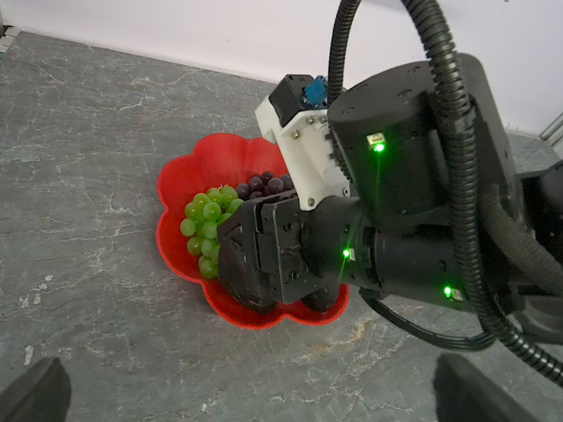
With respect to the gripper, is the red flower-shaped fruit bowl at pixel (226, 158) located on the left or on the right? Format: JSON -> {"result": "left"}
What forward distance along the tool axis separates the fingertips from the red flower-shaped fruit bowl? (in mm) Format: JSON -> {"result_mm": 391}
